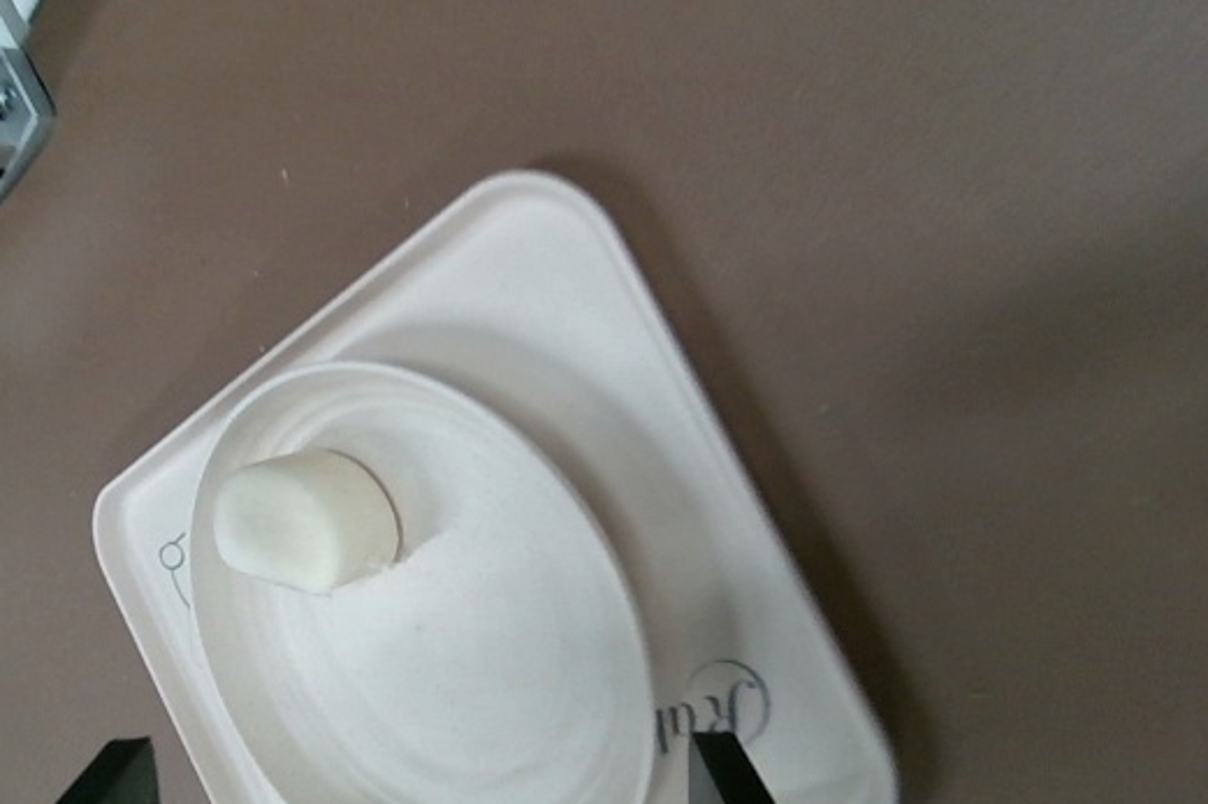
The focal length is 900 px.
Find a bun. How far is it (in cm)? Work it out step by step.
Position in the image: (304, 522)
Endpoints: (216, 546), (389, 503)
Size in pixels = sqrt((389 - 216)**2 + (546 - 503)**2) = 178 px
True size ~ 6.3 cm
Depth = focal length * true size / size in pixels = 900 * 6.3 / 178 = 31.9 cm
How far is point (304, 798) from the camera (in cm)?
36.4
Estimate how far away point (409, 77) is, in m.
0.285
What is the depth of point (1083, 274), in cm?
19.7
